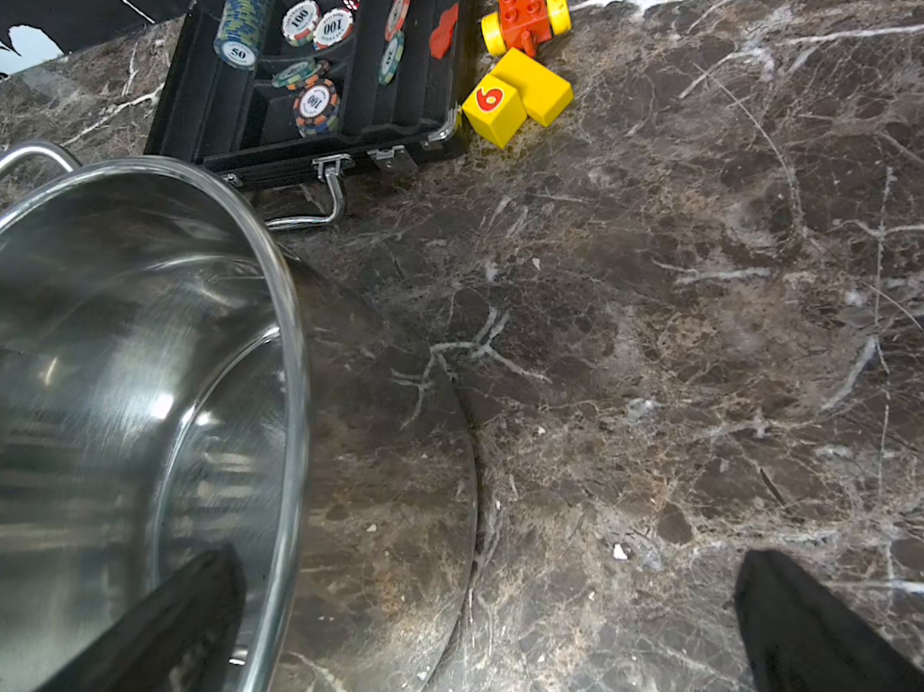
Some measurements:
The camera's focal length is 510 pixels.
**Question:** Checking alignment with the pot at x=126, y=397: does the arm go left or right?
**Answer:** left

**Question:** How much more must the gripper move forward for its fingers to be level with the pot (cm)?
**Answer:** approx. 18.9 cm

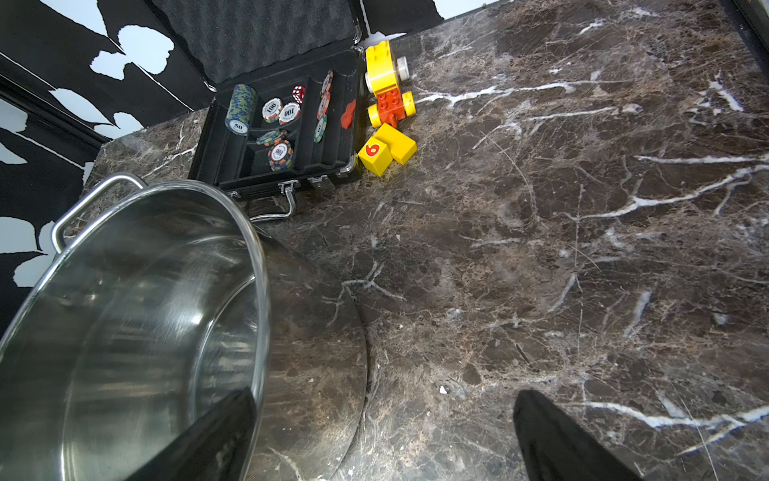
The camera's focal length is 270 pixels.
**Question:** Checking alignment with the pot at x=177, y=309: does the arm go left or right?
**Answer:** left

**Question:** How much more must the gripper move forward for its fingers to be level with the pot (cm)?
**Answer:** approx. 18.1 cm

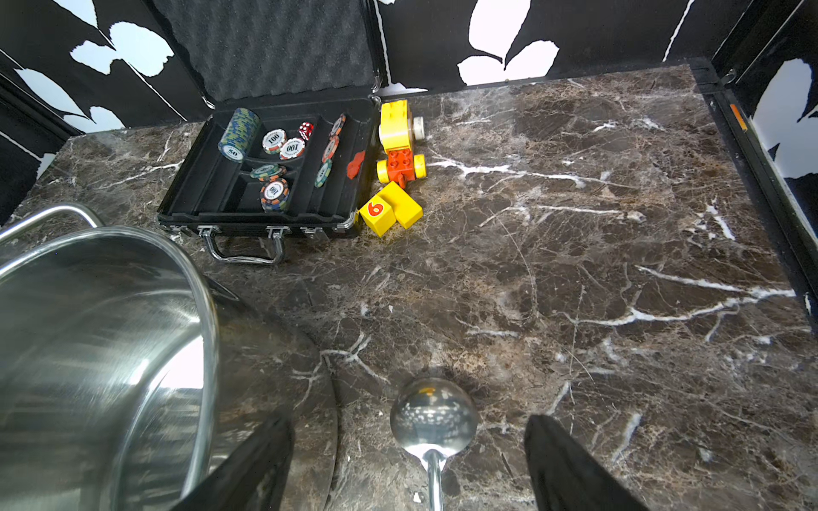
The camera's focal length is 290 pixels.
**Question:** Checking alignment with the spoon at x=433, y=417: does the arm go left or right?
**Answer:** right

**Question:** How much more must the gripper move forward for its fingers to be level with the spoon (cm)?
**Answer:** approx. 8.9 cm

